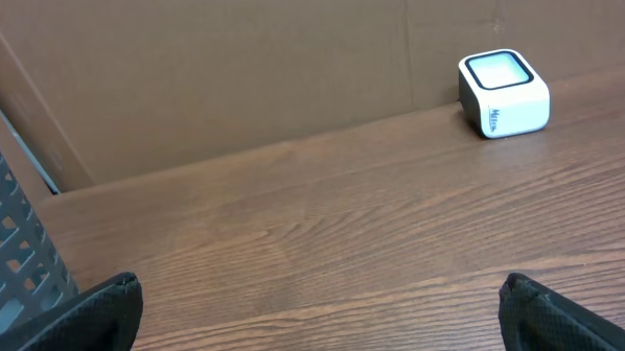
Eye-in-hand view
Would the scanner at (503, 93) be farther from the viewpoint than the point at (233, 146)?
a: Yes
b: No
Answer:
b: No
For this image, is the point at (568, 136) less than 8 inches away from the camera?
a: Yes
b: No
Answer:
b: No
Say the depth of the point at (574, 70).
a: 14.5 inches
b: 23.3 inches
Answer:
b: 23.3 inches
